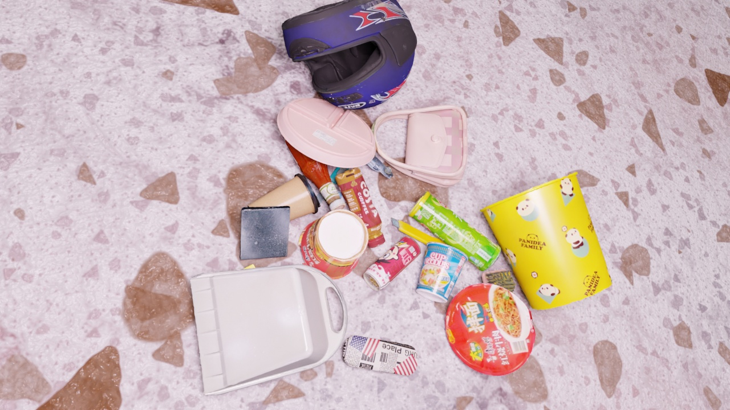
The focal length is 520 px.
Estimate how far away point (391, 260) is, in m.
1.105
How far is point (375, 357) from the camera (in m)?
1.041
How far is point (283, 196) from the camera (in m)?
1.040
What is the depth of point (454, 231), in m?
1.151
